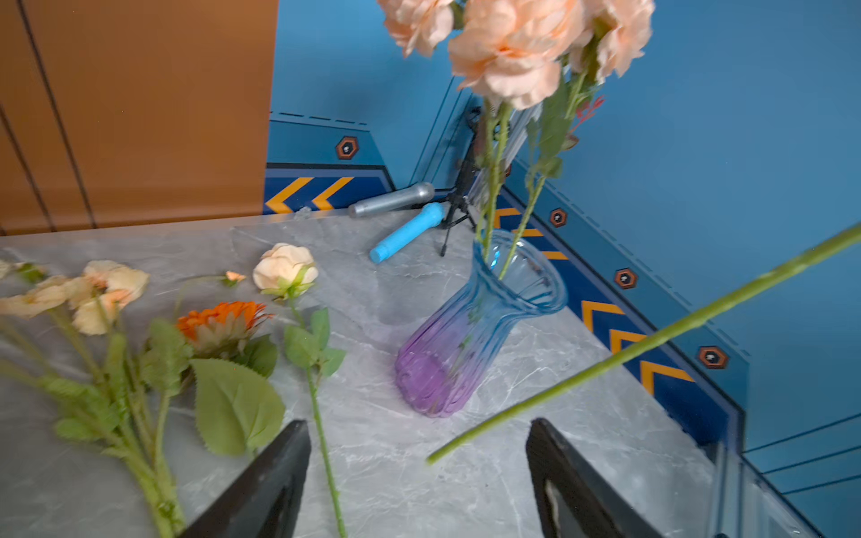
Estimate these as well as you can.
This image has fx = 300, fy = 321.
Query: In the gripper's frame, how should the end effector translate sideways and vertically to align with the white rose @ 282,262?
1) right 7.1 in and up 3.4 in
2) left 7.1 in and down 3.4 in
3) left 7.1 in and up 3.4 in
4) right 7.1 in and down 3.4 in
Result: 2
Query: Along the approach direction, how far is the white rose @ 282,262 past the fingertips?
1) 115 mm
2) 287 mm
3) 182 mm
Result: 2
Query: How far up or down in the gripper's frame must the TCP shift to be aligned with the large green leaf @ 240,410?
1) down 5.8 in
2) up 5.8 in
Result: 1
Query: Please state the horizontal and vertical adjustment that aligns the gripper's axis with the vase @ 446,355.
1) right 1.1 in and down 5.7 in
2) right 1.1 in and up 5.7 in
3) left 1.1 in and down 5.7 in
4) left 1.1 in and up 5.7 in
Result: 1
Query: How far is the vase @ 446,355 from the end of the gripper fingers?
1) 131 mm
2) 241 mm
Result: 2
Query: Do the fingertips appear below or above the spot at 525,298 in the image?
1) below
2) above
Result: 1
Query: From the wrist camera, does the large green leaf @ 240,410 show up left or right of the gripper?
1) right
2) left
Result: 2
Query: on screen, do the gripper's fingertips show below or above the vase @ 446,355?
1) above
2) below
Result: 2
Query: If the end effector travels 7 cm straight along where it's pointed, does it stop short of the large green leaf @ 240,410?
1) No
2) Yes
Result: 2
